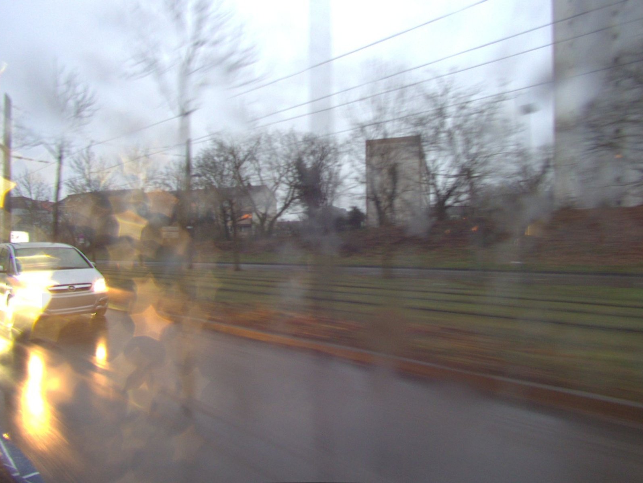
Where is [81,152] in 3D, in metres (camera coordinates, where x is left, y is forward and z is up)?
(20.69, 34.29, 7.42)

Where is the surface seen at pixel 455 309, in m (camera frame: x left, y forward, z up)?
(-2.73, 8.20, -1.35)

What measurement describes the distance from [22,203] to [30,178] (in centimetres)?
276

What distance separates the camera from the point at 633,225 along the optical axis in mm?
21897

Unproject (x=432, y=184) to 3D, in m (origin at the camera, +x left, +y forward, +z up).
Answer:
(-9.50, 34.52, 4.76)

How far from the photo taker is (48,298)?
818 centimetres

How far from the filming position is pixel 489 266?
73.5ft

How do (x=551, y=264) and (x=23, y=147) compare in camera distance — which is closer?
(x=23, y=147)

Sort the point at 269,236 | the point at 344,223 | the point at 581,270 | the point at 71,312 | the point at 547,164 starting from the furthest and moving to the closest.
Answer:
the point at 269,236
the point at 344,223
the point at 547,164
the point at 581,270
the point at 71,312

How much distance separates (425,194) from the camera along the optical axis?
32.1 meters

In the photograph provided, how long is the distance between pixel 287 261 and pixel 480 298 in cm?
2477

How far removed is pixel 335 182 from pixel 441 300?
24.6m

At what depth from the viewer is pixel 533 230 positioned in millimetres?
24915

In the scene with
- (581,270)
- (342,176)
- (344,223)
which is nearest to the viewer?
(581,270)

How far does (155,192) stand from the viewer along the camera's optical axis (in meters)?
30.2

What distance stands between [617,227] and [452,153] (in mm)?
9852

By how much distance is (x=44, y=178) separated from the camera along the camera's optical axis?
4465 centimetres

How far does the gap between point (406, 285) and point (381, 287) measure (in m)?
1.59

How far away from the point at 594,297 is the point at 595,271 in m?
10.5

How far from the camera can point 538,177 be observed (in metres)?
26.2

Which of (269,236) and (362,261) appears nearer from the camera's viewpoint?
(362,261)

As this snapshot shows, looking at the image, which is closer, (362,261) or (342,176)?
(362,261)

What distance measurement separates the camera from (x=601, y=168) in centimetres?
4806
